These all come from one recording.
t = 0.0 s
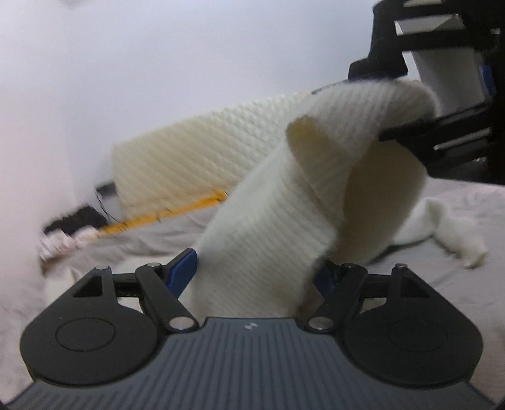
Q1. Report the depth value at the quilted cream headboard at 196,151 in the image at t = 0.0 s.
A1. I'd say 1138 millimetres.

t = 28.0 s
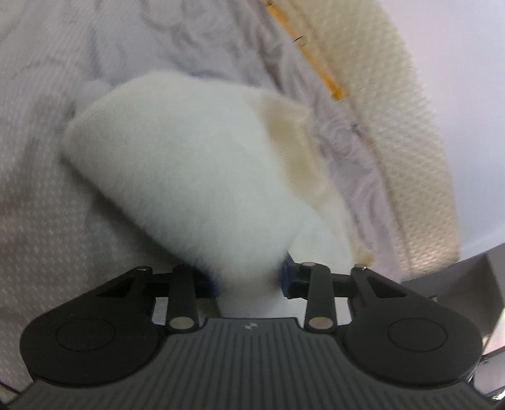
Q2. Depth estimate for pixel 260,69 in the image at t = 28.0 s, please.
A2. 505 millimetres from the camera.

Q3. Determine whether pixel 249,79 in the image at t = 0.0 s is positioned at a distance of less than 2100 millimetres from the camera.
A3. yes

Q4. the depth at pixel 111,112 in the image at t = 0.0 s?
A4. 1224 millimetres.

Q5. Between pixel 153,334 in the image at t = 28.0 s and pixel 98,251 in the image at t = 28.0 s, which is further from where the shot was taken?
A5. It's pixel 98,251 in the image at t = 28.0 s.

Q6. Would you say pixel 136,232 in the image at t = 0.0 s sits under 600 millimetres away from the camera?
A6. no

